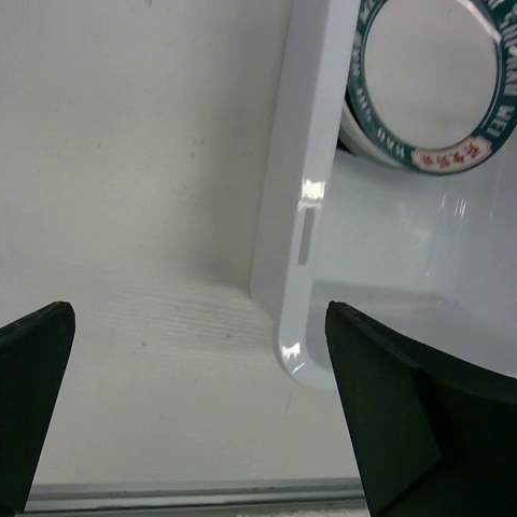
Say the depth of the plate near 438,92.
A: 40.4 cm
B: 21.2 cm
Answer:
A: 40.4 cm
Relative to the TCP, is the plate near 438,92 off to the right?
A: No
B: Yes
Answer:
B: Yes
